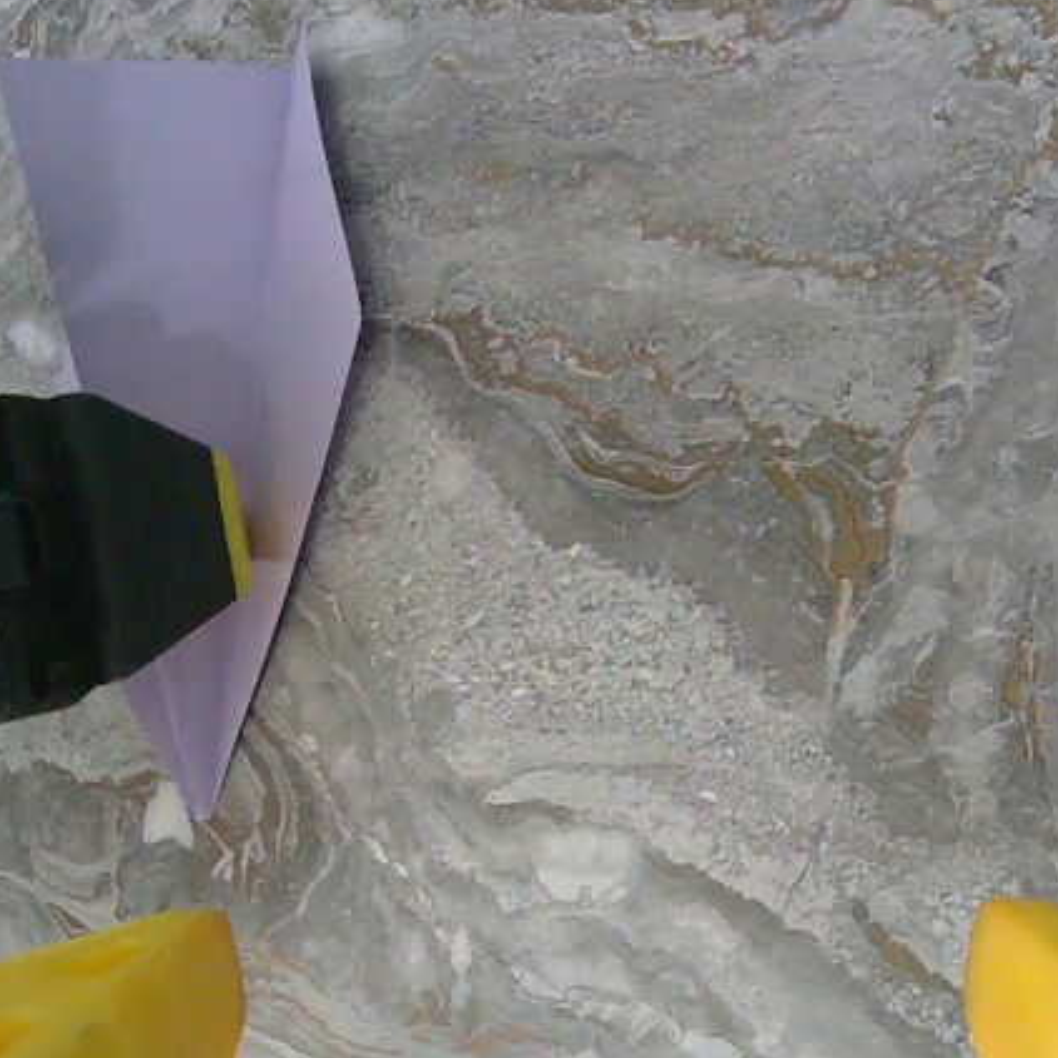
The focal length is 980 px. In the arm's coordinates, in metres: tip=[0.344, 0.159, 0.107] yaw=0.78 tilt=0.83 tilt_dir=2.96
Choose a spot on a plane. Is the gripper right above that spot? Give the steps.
Plane: pixel (204, 231)
Where the gripper would land: (878, 876)
Offset right in the picture ~ -0.180 m
Offset up in the picture ~ 0.177 m
Picture right, in the arm's axes = (cos(yaw), sin(yaw)) = (cos(0.78), sin(0.78)) = (0.711, 0.703)
Picture up, in the arm's axes = (-sin(yaw), cos(yaw)) = (-0.703, 0.711)
Move = offset right * picture right + offset up * picture up = -0.180 * (0.711, 0.703) + 0.177 * (-0.703, 0.711) = (-0.252, -0.001) m
Target = tip + move = (0.344, 0.159) + (-0.252, -0.001) = (0.092, 0.158) m
Distance to move = sqrt((-0.252)**2 + (-0.001)**2) = 0.252 m
Lined up (within 0.02 m)? 0.252 >= 0.02, so no
